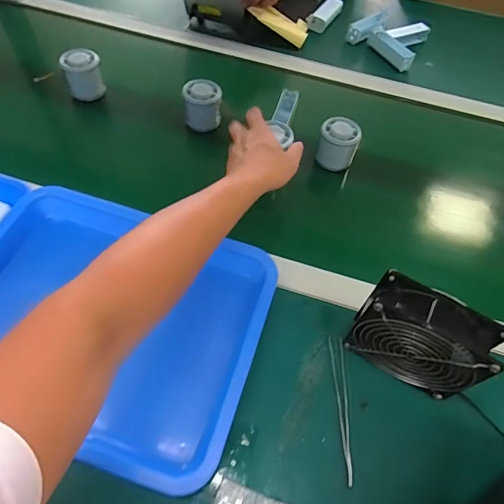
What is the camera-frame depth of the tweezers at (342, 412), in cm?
41.6
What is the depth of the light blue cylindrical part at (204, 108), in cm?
62.4
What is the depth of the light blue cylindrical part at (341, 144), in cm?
59.6
